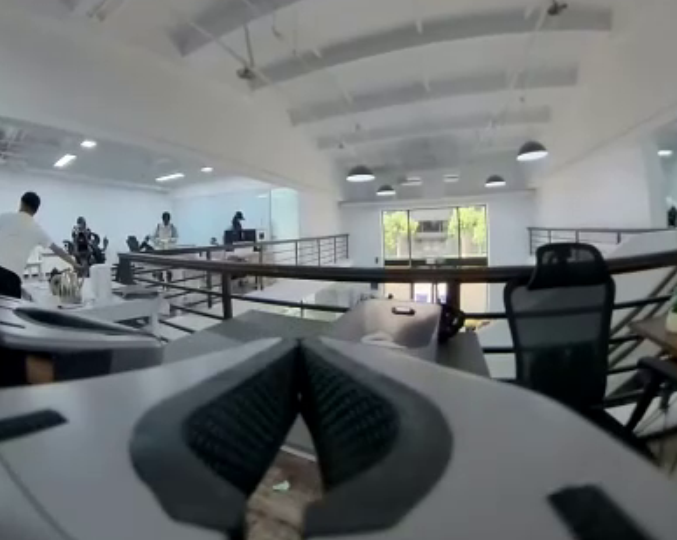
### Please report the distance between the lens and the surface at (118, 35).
That's 1.54 meters.

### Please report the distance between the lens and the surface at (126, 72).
That's 1.81 meters.

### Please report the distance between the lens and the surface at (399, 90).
That's 4.16 meters.

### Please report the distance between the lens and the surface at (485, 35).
That's 2.40 meters.

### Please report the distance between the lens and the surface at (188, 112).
That's 2.69 meters.

